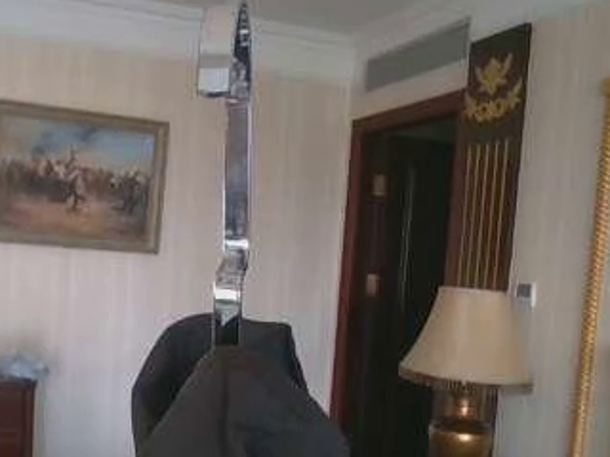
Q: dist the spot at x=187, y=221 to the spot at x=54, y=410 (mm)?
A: 1086 millimetres
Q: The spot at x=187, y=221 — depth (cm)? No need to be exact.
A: 357 centimetres
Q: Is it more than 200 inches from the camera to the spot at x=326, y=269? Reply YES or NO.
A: NO
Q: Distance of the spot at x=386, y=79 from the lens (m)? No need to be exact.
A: 3.72 metres
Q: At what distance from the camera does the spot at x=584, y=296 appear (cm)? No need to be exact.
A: 257 centimetres
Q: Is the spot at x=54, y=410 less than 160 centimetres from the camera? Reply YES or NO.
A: NO
